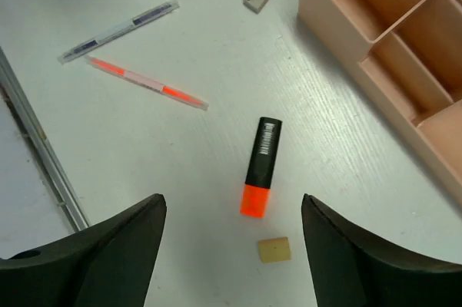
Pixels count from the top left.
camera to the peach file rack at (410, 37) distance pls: 28.0 centimetres
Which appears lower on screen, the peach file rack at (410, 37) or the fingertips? the fingertips
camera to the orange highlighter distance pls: 31.3 centimetres
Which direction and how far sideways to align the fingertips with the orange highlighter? right 2.4 centimetres
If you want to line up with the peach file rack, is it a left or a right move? right
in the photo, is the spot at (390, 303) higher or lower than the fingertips lower
